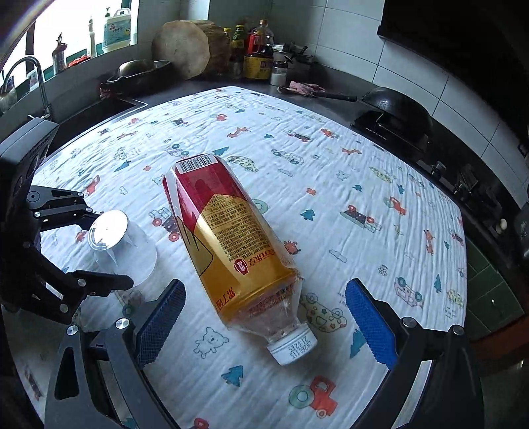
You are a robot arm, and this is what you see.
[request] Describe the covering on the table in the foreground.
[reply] It is a white cloth printed with small colourful vehicles, trees and animals.
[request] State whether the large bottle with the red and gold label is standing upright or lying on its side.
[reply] It is lying on its side.
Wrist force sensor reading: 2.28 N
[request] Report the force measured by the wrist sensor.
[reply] 2.28 N
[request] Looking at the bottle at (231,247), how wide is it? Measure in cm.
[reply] 5.8
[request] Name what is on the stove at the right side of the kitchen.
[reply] A dark wok
